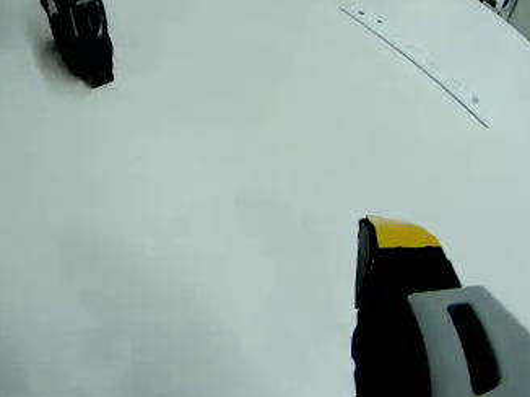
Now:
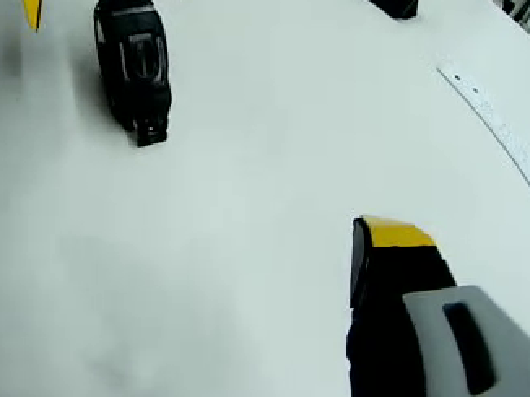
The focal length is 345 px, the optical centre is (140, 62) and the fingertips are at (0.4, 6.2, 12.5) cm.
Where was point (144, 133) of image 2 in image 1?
[95, 75]
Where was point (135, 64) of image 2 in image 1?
[82, 21]
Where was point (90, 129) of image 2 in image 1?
[50, 84]
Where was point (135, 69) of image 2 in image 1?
[83, 24]
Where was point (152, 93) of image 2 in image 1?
[97, 43]
